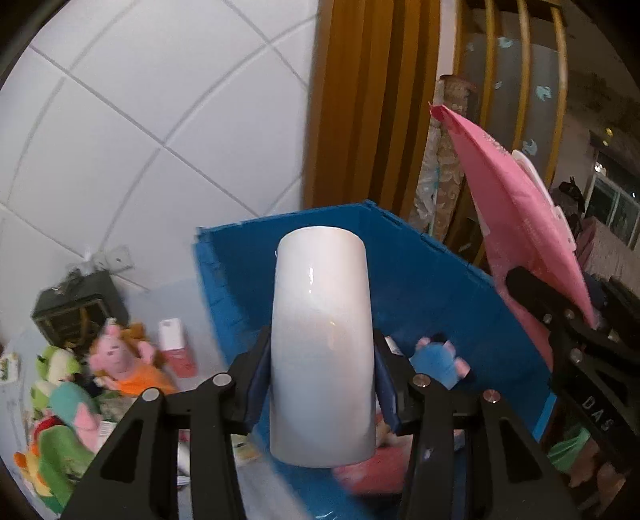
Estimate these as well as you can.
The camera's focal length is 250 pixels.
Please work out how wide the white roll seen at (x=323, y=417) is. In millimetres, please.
41
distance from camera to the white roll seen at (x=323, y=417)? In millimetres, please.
77
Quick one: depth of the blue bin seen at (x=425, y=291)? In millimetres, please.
478
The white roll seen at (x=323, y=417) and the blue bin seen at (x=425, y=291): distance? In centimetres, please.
45.7
